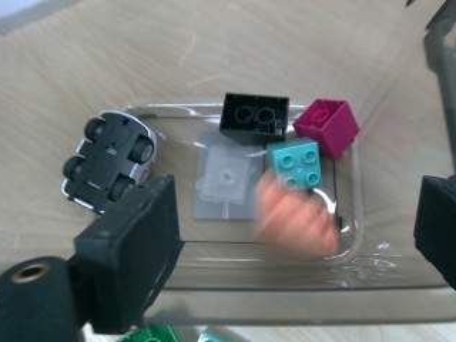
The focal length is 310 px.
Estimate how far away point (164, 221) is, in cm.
8.7
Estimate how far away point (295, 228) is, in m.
0.202
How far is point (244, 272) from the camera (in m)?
0.218
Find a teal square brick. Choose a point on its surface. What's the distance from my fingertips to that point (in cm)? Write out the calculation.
Where the fingertips would meet: at (294, 189), depth ≈ 11.2 cm
Teal square brick: at (292, 154), depth ≈ 21.4 cm
Forward = object depth − fingertip depth = 21.4 − 11.2 = 10.2 cm
Right of the fingertips ≈ 0.7 cm
Down from the fingertips ≈ -1.8 cm
Distance = √(forward² + right² + down²) = √(10.2² + 0.7² + (-1.8)²) = 10.4 cm
